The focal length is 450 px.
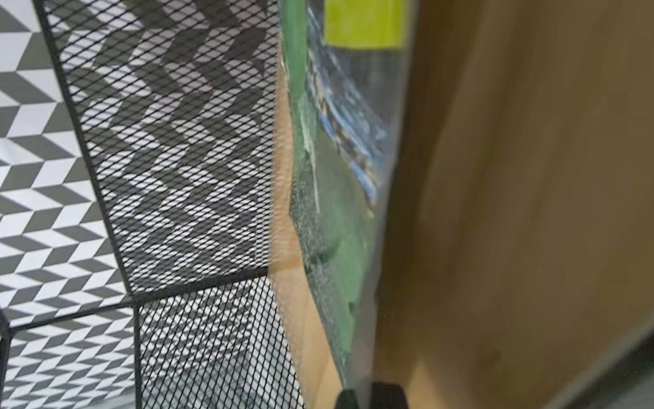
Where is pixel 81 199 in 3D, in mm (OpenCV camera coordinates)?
(-192, -5, 353)

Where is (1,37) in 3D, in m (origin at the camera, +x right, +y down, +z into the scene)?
(-0.180, -0.087, 0.238)

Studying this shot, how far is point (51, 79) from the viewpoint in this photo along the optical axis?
0.871 feet

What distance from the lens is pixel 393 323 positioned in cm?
10.7

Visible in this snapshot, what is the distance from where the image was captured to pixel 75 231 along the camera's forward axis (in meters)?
0.380

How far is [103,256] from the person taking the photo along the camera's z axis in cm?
41.7

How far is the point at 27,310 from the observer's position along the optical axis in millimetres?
436

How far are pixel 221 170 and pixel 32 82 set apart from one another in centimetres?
14.9

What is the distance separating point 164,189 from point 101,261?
0.359ft

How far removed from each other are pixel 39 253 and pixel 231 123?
199 mm

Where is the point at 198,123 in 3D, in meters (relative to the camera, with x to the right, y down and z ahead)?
(-0.095, -0.058, 0.329)

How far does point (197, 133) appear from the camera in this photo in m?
0.335

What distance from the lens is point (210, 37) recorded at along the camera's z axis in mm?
279

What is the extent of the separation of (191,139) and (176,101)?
0.121 feet

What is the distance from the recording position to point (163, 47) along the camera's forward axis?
0.273 meters

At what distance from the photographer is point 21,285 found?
1.338 feet
